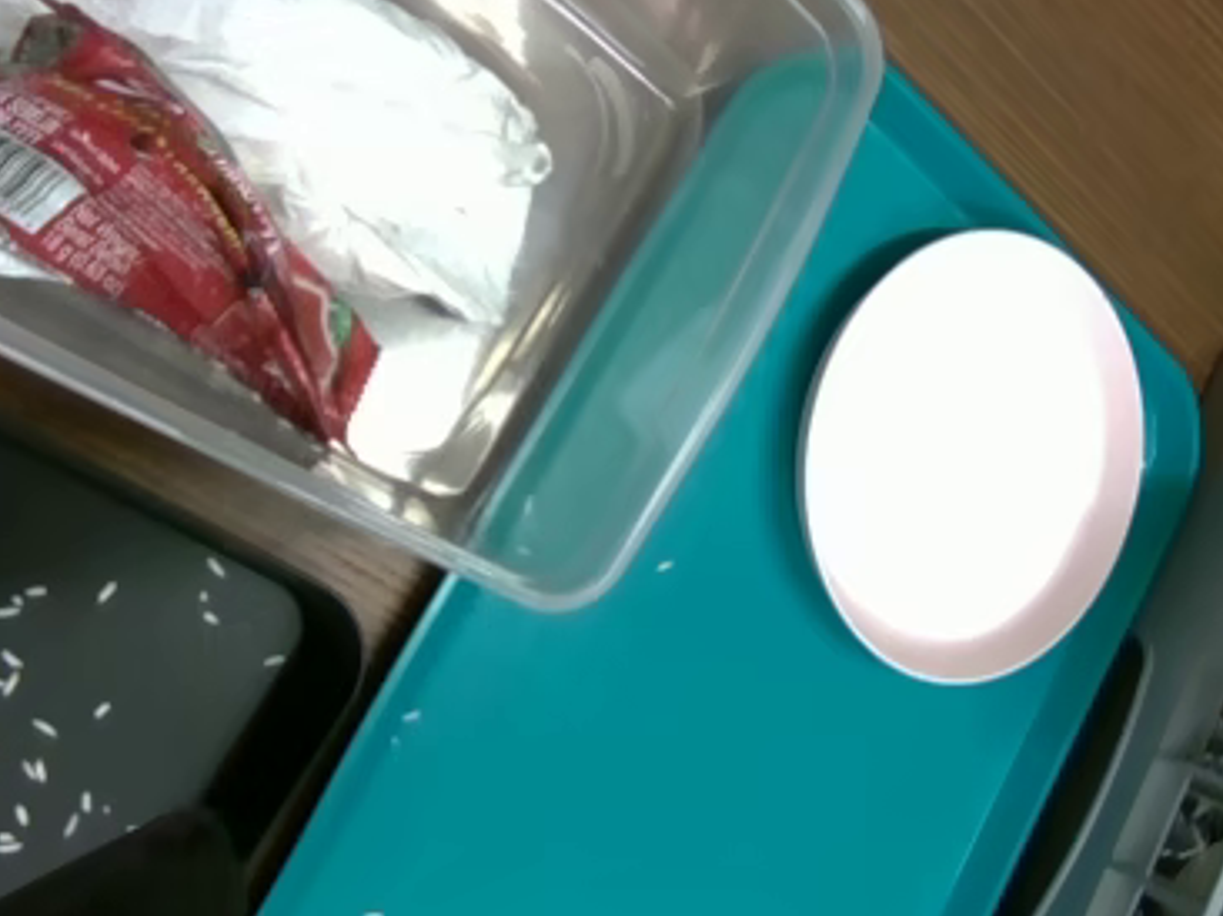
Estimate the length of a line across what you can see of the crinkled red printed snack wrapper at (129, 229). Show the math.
Real size ≈ 5.1 cm
Endpoints: (91, 293), (198, 115)
Size in pixels = √((198 - 91)² + (293 - 115)²) = 208 px
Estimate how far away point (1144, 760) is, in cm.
48.9
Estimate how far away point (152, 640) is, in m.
0.31
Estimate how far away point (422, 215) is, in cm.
31.2
